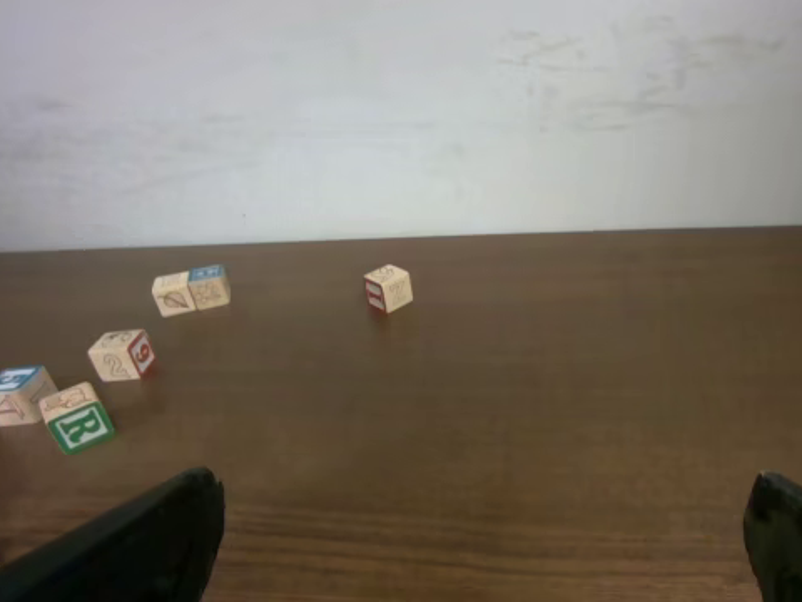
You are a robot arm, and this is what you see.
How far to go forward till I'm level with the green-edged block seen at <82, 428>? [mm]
217 millimeters.
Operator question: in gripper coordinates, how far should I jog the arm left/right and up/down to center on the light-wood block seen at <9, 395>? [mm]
Left 332 millimeters; down 146 millimeters.
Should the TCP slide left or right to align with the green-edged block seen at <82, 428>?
Left.
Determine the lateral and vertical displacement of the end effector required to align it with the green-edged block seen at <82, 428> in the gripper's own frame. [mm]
Left 269 millimeters; down 157 millimeters.
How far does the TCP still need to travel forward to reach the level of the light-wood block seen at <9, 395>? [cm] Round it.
24 centimeters.
